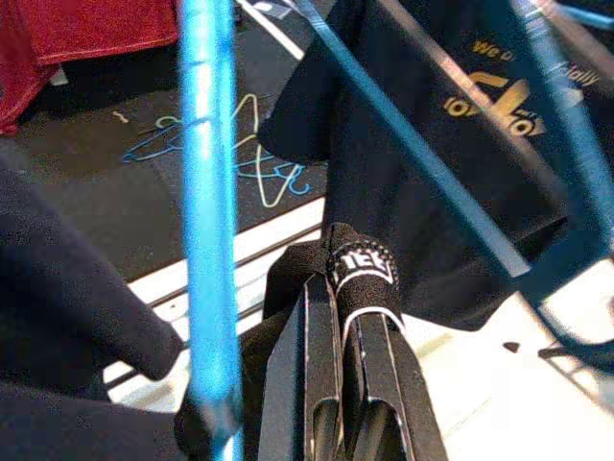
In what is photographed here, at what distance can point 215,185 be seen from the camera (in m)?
0.08

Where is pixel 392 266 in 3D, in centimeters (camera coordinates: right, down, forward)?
(2.1, 0.9, 10.0)

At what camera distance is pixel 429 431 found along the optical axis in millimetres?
62

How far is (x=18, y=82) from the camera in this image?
3.625 feet

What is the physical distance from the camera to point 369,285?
89 mm

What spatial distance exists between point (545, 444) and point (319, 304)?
1.01 metres

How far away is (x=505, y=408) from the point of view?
86.7 cm

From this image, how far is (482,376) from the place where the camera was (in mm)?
900

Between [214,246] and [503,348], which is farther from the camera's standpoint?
[503,348]

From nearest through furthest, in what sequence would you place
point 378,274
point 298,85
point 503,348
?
point 378,274 < point 298,85 < point 503,348

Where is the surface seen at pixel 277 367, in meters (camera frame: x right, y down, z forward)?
(-0.006, 0.025, 0.071)

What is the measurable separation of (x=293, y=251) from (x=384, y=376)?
58 millimetres

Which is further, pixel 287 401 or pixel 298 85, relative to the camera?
pixel 298 85

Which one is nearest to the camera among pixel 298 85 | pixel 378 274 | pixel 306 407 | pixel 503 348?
pixel 306 407

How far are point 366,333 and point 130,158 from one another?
121.4 cm

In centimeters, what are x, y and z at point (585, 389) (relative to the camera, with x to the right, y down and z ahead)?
(64.0, 37.1, 90.6)

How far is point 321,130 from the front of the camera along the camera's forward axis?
49.0 centimetres

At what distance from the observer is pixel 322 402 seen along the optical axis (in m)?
0.06

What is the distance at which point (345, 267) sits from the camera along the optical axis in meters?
0.10

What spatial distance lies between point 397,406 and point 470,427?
3.064 feet

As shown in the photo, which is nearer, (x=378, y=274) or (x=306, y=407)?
(x=306, y=407)

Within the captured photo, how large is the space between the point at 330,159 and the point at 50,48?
922 millimetres
